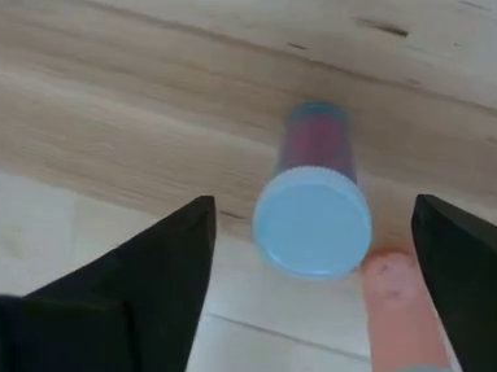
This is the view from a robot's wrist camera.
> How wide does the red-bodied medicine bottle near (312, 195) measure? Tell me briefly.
Around 23 millimetres across.
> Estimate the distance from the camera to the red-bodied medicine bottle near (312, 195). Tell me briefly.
96 millimetres from the camera.
